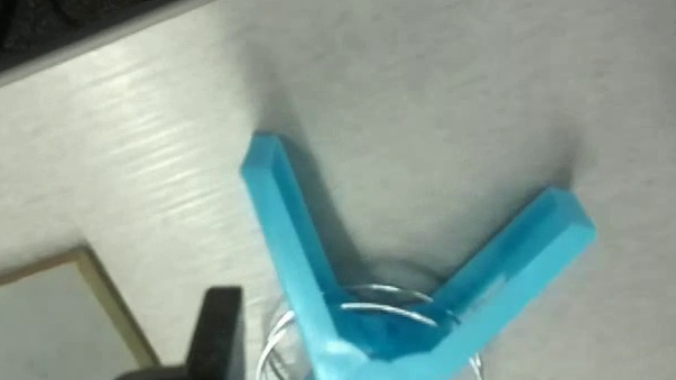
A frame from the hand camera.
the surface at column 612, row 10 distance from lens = 19 centimeters
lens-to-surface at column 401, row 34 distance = 19 centimeters
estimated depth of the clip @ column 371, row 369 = 21 centimeters
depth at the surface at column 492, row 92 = 20 centimeters
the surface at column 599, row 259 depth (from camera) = 21 centimeters
